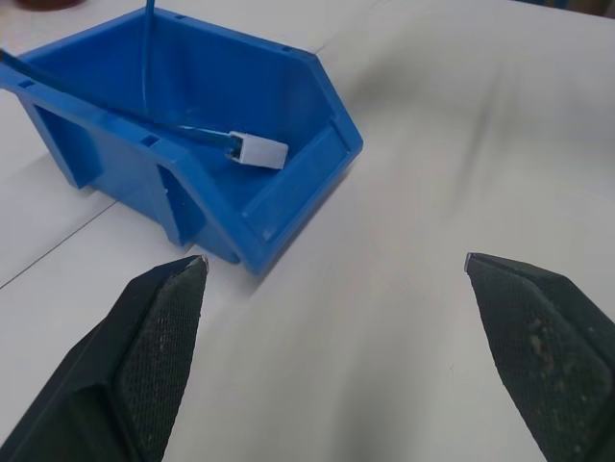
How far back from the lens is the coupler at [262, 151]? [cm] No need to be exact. 25
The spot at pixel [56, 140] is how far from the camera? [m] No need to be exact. 0.22
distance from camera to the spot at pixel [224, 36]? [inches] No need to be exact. 10
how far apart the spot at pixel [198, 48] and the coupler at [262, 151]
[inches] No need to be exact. 4
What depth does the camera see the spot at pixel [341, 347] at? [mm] 191
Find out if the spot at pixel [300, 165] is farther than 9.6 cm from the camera yes
